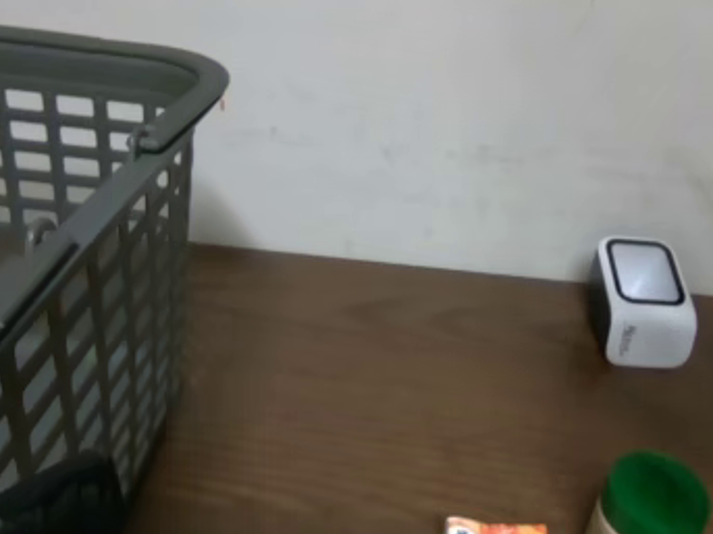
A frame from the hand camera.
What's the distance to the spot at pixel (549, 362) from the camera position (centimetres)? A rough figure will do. 65
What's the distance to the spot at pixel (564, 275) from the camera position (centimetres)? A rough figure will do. 76
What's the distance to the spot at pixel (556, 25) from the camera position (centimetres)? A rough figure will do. 63
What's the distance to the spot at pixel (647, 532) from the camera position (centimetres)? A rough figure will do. 40
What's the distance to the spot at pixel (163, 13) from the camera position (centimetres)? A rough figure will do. 67
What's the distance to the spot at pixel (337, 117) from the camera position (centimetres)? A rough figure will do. 70
